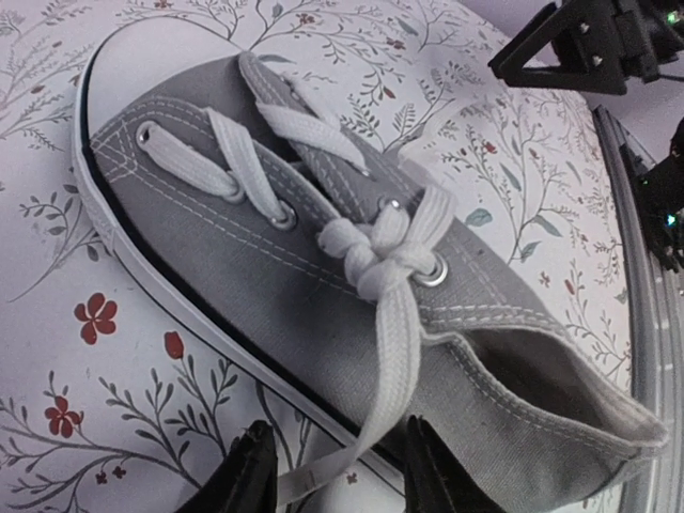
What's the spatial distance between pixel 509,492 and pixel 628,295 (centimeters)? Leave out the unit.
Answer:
22.9
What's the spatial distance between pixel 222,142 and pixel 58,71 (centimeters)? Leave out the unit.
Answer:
14.6
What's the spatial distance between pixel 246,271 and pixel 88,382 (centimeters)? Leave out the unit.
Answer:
6.6
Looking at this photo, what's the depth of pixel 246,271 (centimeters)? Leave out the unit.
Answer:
9.5
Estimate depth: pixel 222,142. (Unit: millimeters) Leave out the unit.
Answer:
92
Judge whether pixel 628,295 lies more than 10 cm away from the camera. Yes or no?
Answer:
yes
